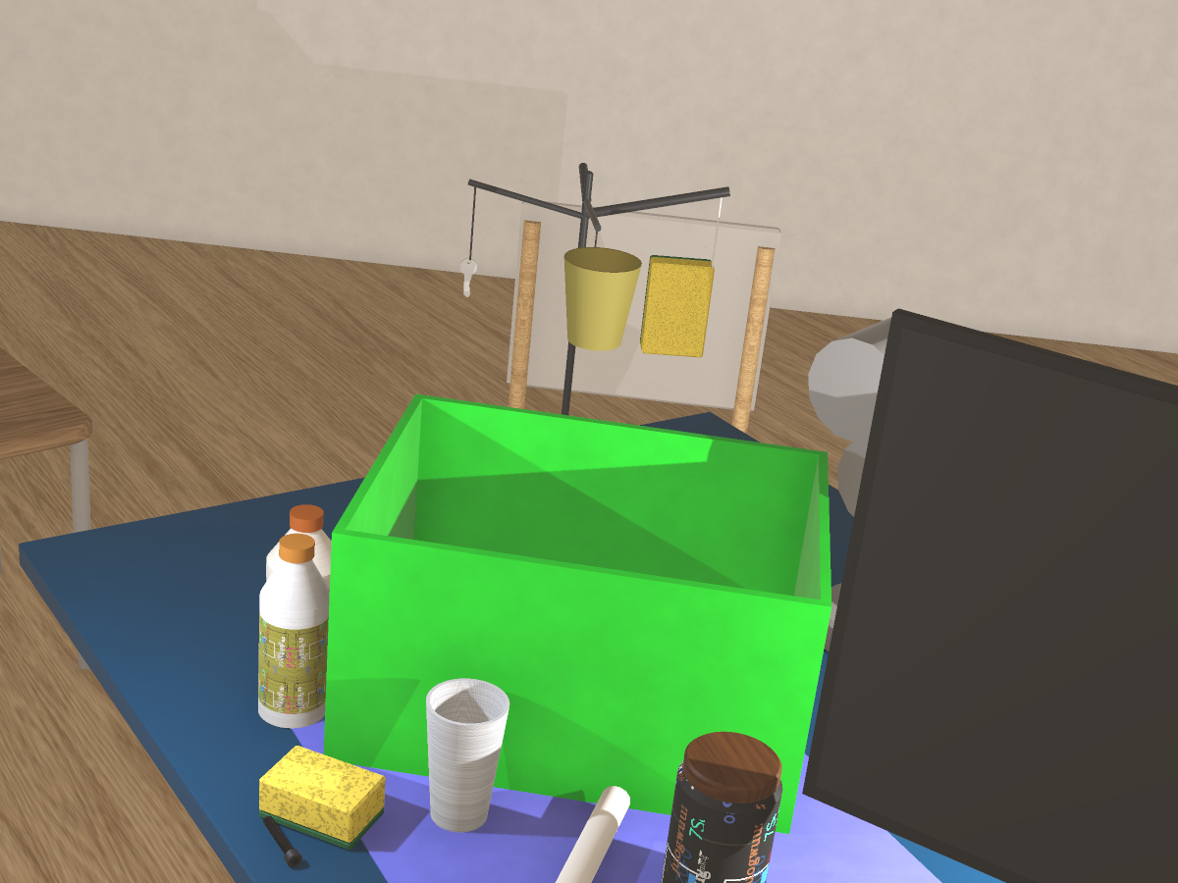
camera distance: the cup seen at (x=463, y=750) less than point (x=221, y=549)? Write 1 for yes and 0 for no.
1
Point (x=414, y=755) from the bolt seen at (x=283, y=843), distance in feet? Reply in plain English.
Just about 0.5 ft.
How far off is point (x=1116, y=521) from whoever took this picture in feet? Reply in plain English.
It's about 3.2 ft away.
